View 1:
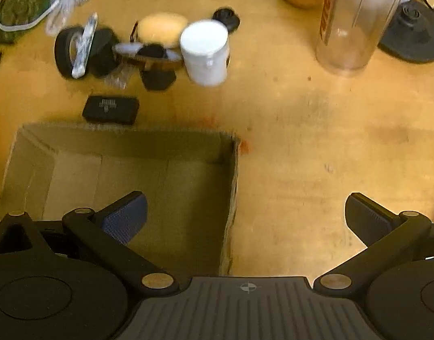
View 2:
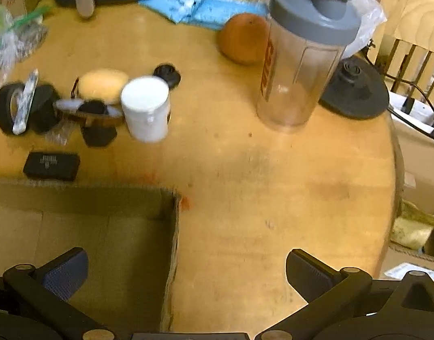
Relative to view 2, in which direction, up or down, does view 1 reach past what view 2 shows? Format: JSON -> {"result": "down"}
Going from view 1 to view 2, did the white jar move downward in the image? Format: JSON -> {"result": "yes"}
